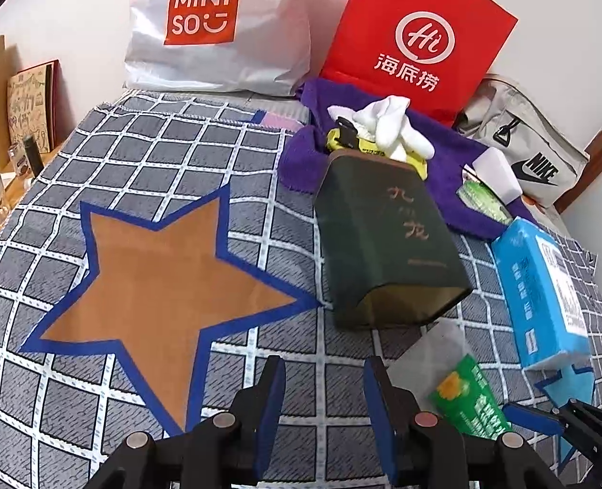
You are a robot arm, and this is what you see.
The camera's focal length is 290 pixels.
the spot at pixel (283, 416) vs the spot at pixel (513, 335) closest = spot at pixel (283, 416)
the spot at pixel (482, 284) vs the spot at pixel (499, 190) closest = spot at pixel (482, 284)
the spot at pixel (246, 251) vs the spot at pixel (194, 187) closest = spot at pixel (246, 251)
the spot at pixel (107, 186) observed depth (centimetres) = 21.2
the spot at pixel (513, 335)–the spot at pixel (107, 186) distance (centimetres) = 40.6
d(the spot at pixel (194, 187), the spot at pixel (246, 251)) (centimetres) = 8.2
distance the spot at pixel (482, 284) to the spot at pixel (283, 416) (centimetres) = 23.6
